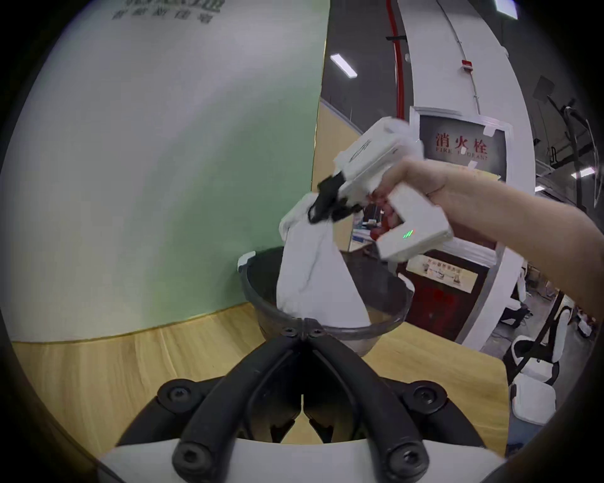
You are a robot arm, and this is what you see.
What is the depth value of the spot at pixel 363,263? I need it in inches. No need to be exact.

19 in

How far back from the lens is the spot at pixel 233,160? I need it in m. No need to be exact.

0.36 m

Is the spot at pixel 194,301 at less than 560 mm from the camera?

Yes

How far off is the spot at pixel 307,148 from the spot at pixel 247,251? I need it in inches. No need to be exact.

14 in

